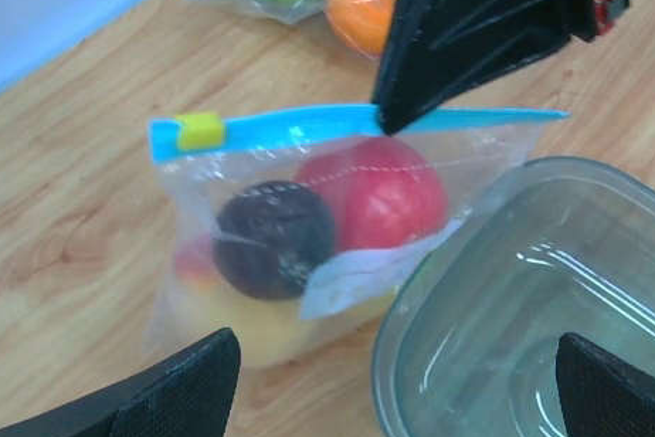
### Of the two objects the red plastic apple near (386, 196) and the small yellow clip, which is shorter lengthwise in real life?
the small yellow clip

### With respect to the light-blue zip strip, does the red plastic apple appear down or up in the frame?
down

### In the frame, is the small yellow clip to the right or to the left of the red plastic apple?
left

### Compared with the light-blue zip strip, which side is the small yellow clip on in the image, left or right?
left

